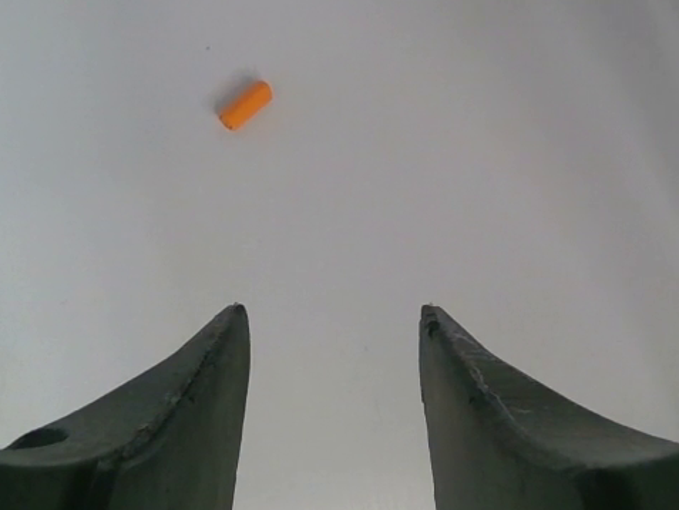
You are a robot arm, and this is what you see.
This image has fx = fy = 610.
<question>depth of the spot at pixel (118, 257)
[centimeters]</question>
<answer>It's about 30 cm away.</answer>
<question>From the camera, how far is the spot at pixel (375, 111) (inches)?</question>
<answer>Somewhere near 14 in.</answer>
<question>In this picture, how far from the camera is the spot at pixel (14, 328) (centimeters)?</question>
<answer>28 cm.</answer>
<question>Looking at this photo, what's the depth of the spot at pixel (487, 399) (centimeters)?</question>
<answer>Approximately 9 cm.</answer>
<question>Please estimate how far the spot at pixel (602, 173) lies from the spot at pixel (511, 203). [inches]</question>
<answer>Around 3 in, point to point.</answer>
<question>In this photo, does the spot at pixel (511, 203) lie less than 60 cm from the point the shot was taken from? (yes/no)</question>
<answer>Yes.</answer>
